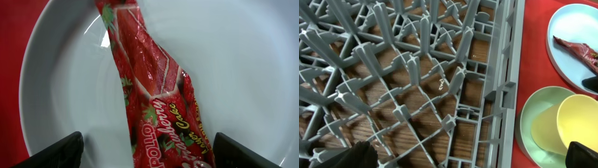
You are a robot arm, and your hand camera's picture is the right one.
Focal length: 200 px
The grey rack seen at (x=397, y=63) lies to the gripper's left.
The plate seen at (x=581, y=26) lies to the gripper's right.
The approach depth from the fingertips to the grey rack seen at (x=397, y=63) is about 18.8 centimeters.
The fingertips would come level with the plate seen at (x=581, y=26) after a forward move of 33.2 centimeters.
